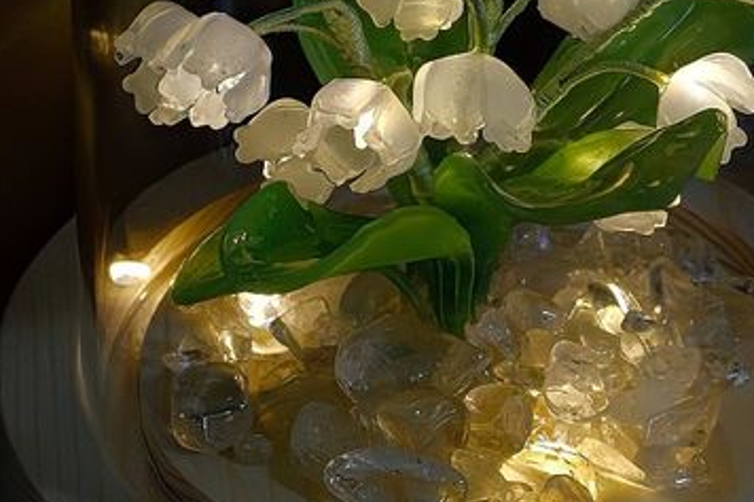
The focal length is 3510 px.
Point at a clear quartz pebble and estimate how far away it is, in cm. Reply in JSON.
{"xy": [392, 483], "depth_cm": 39.5}
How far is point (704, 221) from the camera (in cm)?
45.0
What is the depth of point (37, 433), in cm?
40.0
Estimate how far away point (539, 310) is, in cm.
41.5
